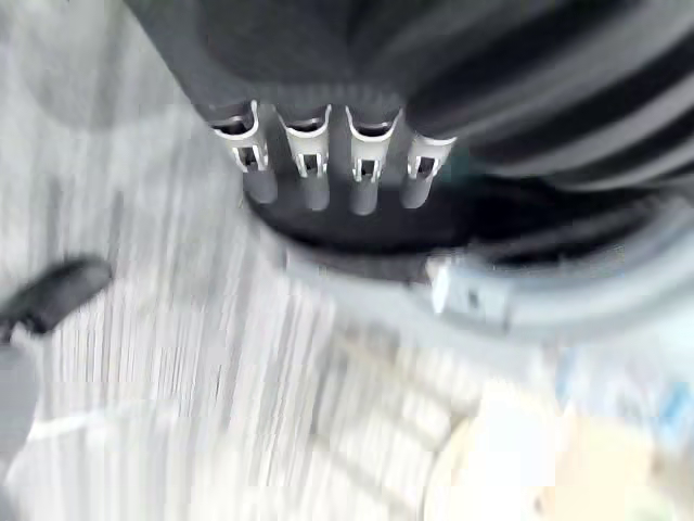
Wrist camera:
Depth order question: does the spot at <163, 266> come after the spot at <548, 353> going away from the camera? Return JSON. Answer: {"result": true}
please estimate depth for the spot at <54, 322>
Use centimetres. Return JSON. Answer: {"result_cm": 44.2}
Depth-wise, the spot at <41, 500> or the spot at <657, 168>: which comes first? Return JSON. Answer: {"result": "spot at <657, 168>"}
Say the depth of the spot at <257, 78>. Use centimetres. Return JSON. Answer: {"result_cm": 6.1}
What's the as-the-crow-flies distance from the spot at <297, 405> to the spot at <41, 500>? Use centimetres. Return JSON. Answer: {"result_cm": 52.2}
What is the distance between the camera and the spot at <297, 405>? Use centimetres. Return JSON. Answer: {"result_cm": 90.4}
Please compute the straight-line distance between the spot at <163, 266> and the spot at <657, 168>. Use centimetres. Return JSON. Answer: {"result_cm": 61.8}
